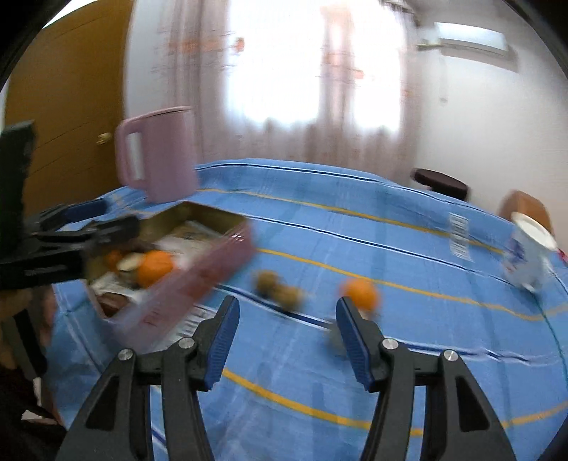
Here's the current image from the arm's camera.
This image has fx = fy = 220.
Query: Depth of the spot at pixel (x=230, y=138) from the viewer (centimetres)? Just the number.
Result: 103.6
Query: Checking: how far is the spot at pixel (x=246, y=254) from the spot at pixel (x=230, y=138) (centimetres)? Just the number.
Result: 100.1
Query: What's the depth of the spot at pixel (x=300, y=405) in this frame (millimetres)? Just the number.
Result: 121
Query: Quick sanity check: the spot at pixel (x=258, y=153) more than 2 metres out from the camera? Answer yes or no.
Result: no
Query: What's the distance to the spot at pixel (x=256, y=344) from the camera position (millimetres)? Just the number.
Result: 166
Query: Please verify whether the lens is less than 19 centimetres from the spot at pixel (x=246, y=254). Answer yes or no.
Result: no
